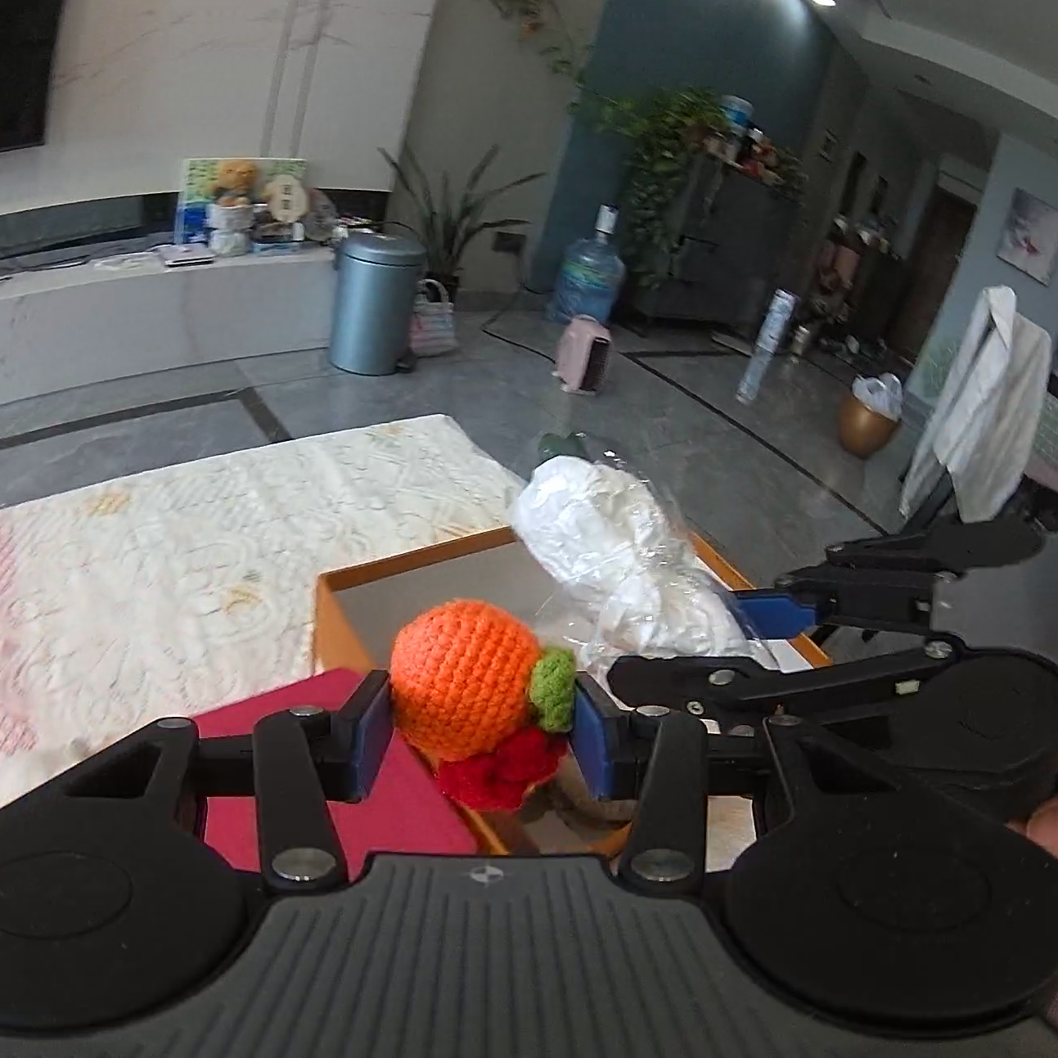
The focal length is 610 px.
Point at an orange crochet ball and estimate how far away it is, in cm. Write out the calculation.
Location: (462, 664)
Opposite edges: (447, 761), (475, 600)
Apparent size = sqrt((475 - 447)**2 + (761 - 600)**2) = 163 px
Physical size ~ 3.8 cm
Depth = focal length * physical size / apparent size = 610 * 3.8 / 163 = 14.2 cm
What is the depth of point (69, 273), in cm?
124.0
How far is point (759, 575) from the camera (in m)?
1.378
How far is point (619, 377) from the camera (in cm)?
216.3
